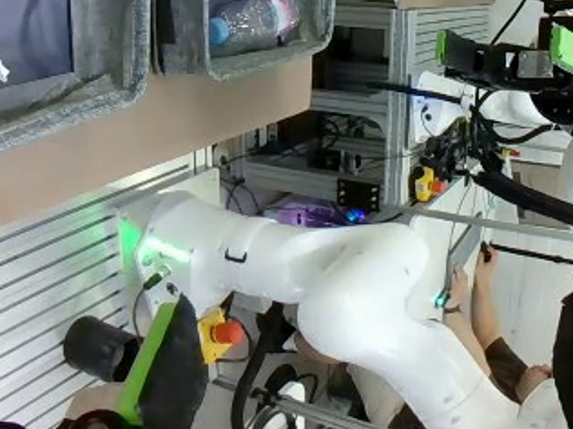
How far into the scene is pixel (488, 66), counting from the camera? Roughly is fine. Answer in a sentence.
Pixel (488, 66) appears at a camera distance of 0.48 metres.
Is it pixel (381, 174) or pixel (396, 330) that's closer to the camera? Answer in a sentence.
Out of pixel (381, 174) and pixel (396, 330), closest to the camera is pixel (396, 330).
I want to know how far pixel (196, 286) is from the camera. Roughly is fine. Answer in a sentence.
Pixel (196, 286) sits 0.96 metres from the camera.
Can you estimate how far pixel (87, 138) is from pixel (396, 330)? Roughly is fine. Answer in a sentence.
Measured point to point, pixel (396, 330) and pixel (87, 138) are 0.42 metres apart.
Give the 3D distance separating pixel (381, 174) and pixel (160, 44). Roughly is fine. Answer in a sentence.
The distance from pixel (381, 174) to pixel (160, 44) is 1.65 metres.
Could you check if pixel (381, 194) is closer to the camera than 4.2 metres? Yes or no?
Yes
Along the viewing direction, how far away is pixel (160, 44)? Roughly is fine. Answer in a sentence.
Along the camera's viewing axis, pixel (160, 44) is 0.71 metres out.
